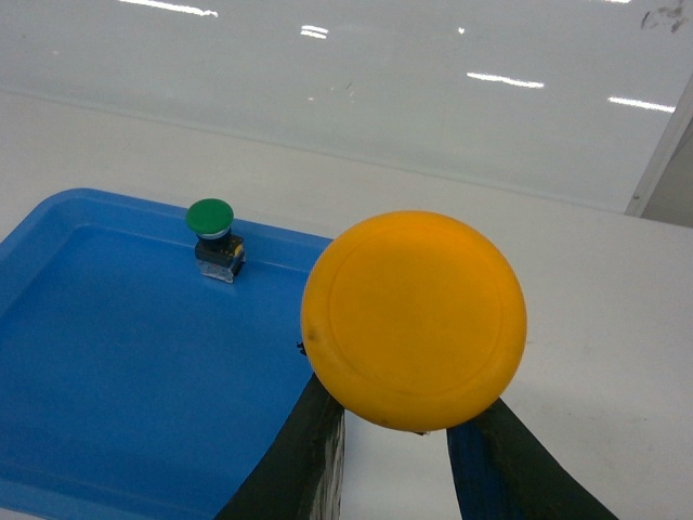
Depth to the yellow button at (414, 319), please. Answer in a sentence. The yellow button at (414, 319) has a depth from the camera of 6.9 centimetres.
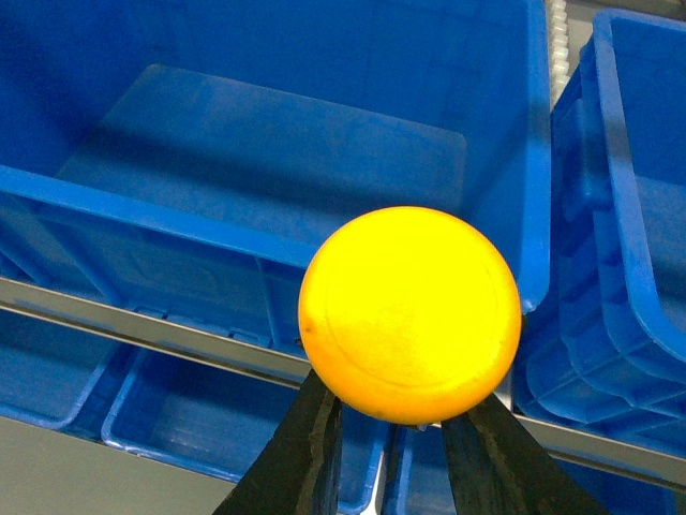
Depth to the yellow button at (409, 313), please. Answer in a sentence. The yellow button at (409, 313) has a depth from the camera of 7.0 centimetres.
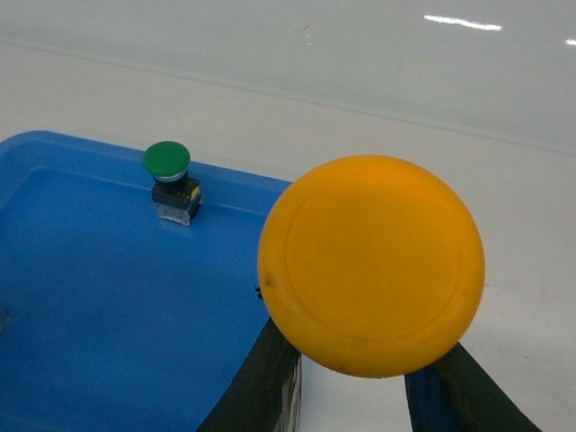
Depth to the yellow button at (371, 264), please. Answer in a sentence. The yellow button at (371, 264) has a depth from the camera of 6.8 centimetres.
